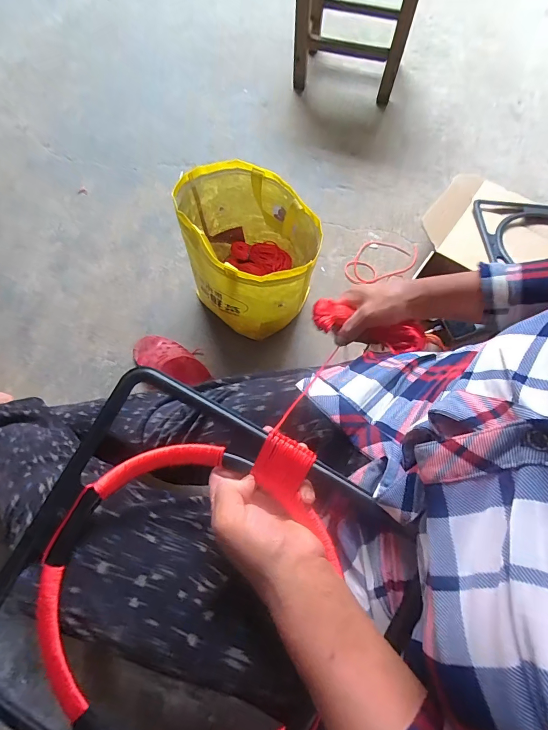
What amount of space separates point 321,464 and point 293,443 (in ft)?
0.098

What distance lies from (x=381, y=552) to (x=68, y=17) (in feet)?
5.550

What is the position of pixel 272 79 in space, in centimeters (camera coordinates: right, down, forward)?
(-0.5, -81.3, 100.9)

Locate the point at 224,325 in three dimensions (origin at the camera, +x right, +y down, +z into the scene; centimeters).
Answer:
(-11.0, -8.8, 80.2)

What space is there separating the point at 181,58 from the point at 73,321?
2.735 feet

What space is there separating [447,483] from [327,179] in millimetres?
874

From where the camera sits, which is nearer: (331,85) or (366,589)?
(366,589)

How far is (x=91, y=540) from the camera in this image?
344 mm

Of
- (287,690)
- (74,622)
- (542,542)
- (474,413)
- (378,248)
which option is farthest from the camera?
(378,248)

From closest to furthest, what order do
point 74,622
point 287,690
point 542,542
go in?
point 542,542 < point 287,690 < point 74,622

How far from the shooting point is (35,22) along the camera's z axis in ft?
3.699

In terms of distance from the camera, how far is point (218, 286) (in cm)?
65.1

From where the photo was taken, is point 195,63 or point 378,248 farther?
point 195,63

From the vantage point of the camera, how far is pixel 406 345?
1.490 ft

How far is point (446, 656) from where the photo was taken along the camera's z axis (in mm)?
207

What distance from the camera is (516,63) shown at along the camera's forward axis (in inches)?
41.70

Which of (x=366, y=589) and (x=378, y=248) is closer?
(x=366, y=589)

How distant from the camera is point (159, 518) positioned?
1.220 ft

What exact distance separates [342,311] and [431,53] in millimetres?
1005

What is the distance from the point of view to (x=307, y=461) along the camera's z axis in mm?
320

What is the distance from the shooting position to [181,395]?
346 mm

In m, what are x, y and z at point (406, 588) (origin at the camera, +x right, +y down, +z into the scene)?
(0.105, 0.177, 0.289)

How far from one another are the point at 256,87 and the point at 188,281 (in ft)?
2.049
